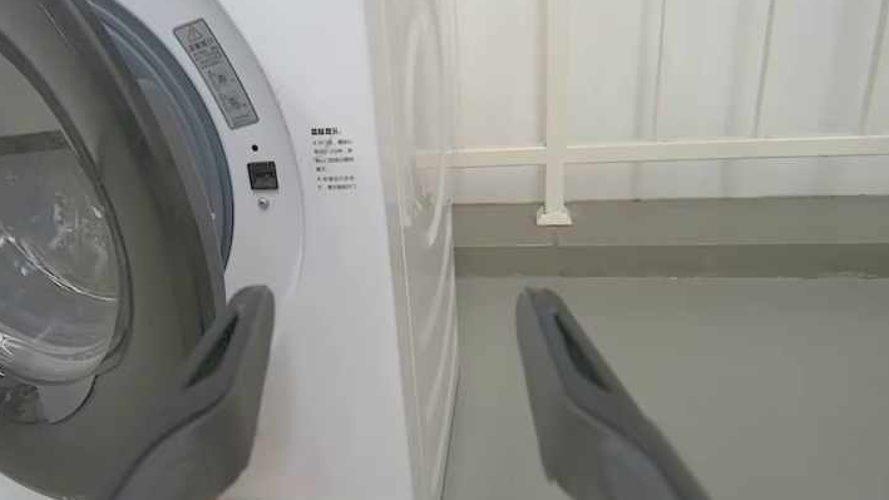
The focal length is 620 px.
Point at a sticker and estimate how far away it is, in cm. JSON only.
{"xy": [194, 38], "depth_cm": 44.5}
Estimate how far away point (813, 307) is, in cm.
102.0
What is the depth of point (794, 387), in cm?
84.3
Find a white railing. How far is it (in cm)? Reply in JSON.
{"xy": [662, 147], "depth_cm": 118.2}
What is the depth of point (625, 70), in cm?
122.9
